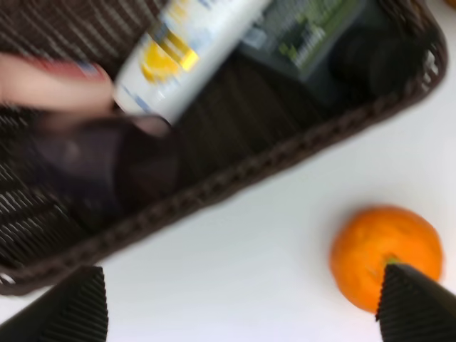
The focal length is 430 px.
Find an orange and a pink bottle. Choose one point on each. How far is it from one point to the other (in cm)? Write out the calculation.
Orange: at (382, 235), depth ≈ 27.5 cm
Pink bottle: at (62, 87), depth ≈ 29.3 cm
Difference in the image plane ≈ 22.9 cm
Depth difference = 29.3 - 27.5 = 1.8 cm
Distance = √(difference in the image plane² + depth difference²) = √(22.9² + 1.8²) = 23.0 cm
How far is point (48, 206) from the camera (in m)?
0.32
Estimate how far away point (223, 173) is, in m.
0.24
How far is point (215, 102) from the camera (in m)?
0.34
